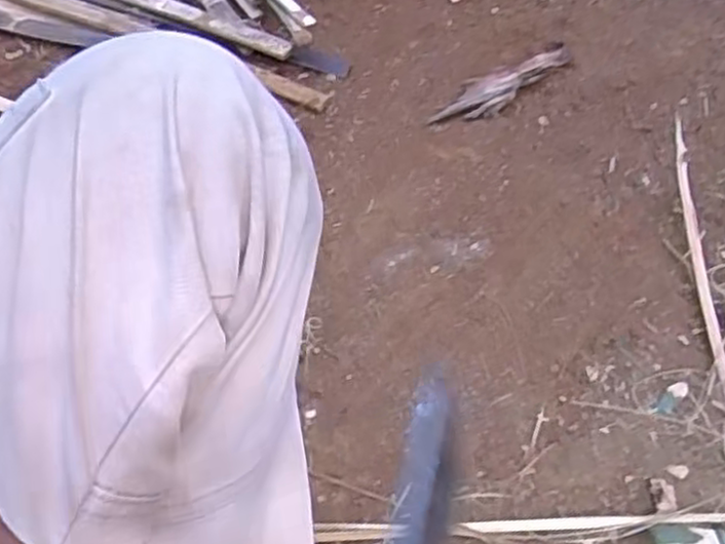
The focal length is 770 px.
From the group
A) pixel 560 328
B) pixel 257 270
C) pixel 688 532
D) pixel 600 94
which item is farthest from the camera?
pixel 600 94

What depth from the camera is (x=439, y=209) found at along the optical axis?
766 millimetres

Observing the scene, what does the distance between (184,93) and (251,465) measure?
6.49 inches

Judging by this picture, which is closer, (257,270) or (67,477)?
(67,477)

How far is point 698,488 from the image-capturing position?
57.1cm

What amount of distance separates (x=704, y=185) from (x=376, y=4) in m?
0.490

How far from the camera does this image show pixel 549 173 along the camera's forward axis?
30.31 inches

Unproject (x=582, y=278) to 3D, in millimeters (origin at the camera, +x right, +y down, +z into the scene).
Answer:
(199, 6, 696)

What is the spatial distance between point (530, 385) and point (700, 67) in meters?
0.445

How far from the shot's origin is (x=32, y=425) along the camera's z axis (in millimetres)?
267

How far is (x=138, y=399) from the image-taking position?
0.276 m

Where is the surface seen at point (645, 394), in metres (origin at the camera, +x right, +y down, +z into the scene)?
(0.228, 0.099, 0.622)

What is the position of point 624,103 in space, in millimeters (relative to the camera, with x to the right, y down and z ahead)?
(282, -182, 830)

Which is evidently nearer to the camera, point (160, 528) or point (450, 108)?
point (160, 528)

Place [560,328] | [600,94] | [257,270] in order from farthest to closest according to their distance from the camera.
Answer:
[600,94] > [560,328] > [257,270]

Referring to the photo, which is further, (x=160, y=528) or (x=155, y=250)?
(x=160, y=528)

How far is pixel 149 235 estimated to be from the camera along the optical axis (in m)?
0.272

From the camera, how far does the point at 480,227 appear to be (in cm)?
74.3

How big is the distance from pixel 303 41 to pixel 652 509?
64.9cm

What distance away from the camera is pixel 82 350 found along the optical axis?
0.270m

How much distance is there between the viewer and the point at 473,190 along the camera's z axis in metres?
0.772

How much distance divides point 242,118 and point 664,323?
1.605 ft

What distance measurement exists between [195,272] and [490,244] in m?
0.489
